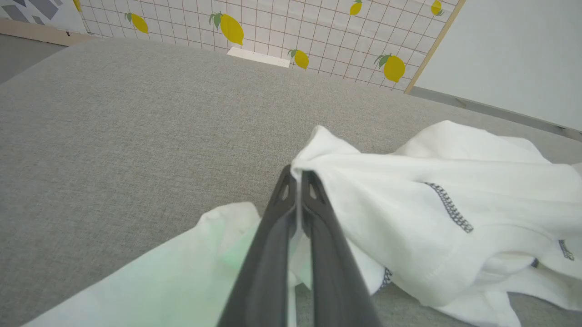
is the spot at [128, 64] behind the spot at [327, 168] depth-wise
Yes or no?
Yes.
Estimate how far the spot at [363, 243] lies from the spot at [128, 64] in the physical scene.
That's roughly 335 mm.
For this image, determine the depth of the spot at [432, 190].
About 125 mm from the camera.
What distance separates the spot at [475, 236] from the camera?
The spot at [475, 236] sits about 121 mm away.
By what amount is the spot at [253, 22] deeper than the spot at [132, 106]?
Around 514 mm, I think.
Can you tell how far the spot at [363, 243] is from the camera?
It's about 112 mm away.
